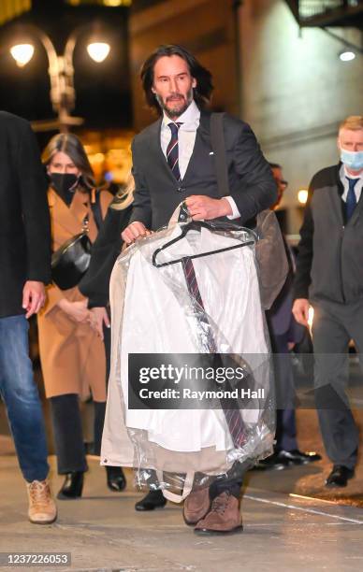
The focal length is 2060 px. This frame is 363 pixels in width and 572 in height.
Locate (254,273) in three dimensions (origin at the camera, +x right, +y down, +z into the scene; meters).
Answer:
(0.30, -0.05, 8.42)

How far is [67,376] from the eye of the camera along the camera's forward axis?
1095 centimetres

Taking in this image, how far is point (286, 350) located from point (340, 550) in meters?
5.24

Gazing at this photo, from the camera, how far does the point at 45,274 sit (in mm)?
9174

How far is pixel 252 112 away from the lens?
127 ft

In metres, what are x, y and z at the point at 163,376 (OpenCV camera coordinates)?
(-0.07, 0.36, 8.28)

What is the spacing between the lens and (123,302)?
8.53 meters

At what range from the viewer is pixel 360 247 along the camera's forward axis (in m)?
10.5

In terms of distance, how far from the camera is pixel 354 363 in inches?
415

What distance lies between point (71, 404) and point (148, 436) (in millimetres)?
2695

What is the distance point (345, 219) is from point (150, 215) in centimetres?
166

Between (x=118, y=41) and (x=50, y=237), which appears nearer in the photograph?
(x=50, y=237)

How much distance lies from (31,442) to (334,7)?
23746mm

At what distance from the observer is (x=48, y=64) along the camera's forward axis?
260 ft

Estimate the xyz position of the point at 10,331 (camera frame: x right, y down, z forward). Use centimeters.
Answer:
(-76, 20, 910)

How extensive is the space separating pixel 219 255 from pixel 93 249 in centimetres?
207

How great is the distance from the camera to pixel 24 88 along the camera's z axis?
79335mm

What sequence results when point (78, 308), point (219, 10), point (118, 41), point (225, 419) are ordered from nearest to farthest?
point (225, 419) → point (78, 308) → point (219, 10) → point (118, 41)

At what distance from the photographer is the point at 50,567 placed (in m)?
7.60

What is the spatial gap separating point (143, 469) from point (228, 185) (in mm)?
1266

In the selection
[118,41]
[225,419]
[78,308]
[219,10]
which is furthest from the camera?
[118,41]

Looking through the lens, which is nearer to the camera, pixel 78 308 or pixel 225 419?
pixel 225 419
